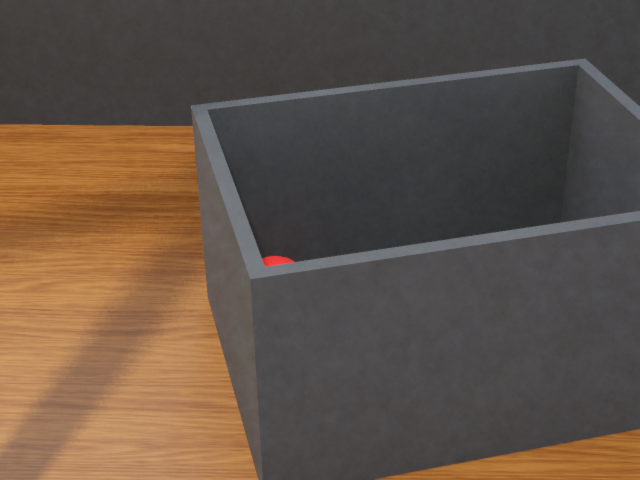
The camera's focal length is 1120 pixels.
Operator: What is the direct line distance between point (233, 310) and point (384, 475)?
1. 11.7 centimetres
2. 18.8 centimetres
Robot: 2. 18.8 centimetres
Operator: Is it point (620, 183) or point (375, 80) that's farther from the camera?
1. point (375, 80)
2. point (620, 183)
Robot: 1. point (375, 80)
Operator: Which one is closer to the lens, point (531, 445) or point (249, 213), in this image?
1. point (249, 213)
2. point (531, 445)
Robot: 2. point (531, 445)
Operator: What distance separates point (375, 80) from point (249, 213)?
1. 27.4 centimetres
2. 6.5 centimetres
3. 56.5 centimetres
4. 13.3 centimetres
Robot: 3. 56.5 centimetres
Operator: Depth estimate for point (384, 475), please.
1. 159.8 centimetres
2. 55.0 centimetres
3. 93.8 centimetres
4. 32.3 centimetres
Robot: 3. 93.8 centimetres
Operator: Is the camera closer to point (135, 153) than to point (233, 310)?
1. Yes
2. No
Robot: 2. No
